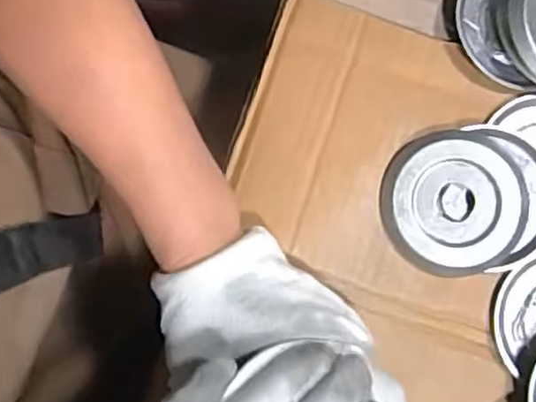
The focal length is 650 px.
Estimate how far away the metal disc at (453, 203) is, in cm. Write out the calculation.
Edge pixels: (379, 203), (527, 203)
Physical size ≈ 8.8 cm
Size in pixels = 527 - 379 = 148 px
Distance = focal length * physical size / size in pixels = 650 * 8.8 / 148 = 38.6 cm
